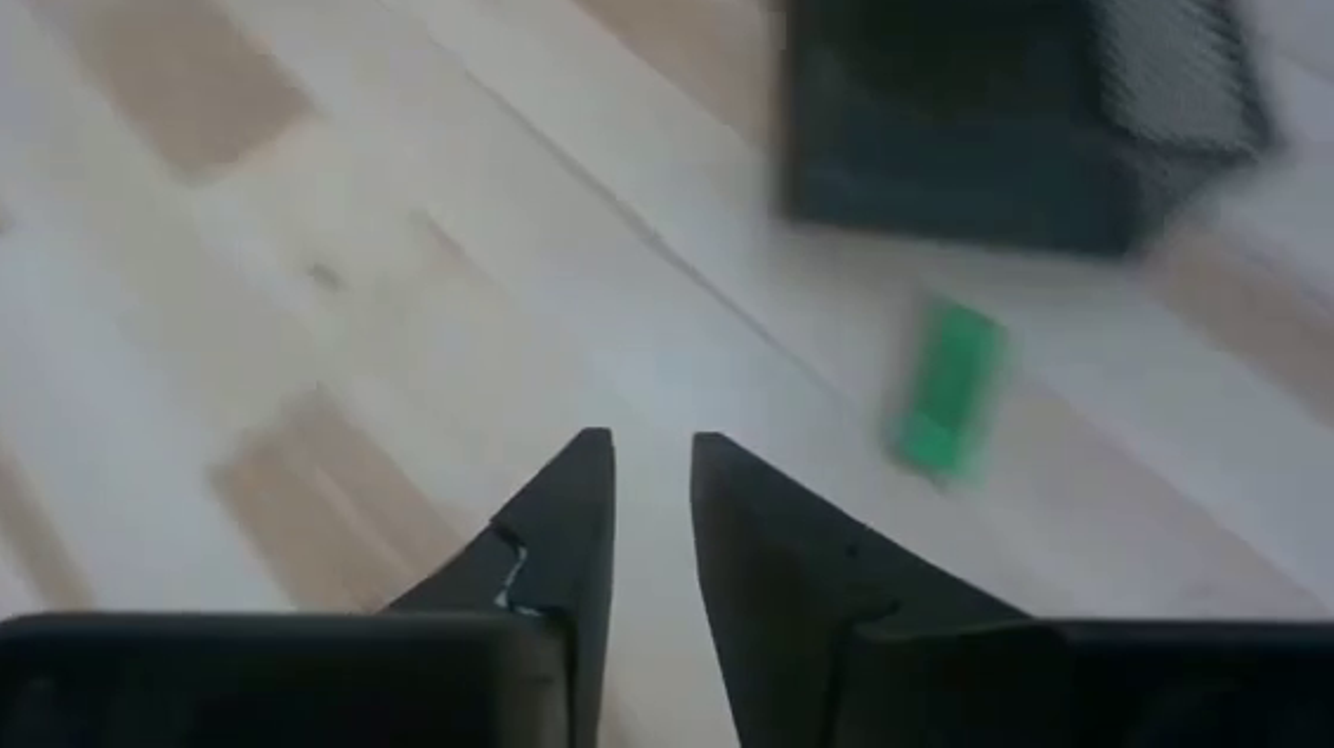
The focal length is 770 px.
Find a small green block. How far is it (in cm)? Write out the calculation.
Pixel: (938, 430)
Edges: (914, 380), (986, 402)
Apparent span = √((986 - 914)² + (402 - 380)²) = 75 px
Real span ≈ 1.9 cm
Depth = focal length · real span / apparent span = 770 · 1.9 / 75 = 19.5 cm
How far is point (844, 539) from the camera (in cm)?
7.1
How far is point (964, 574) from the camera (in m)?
0.184
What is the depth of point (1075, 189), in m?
0.226
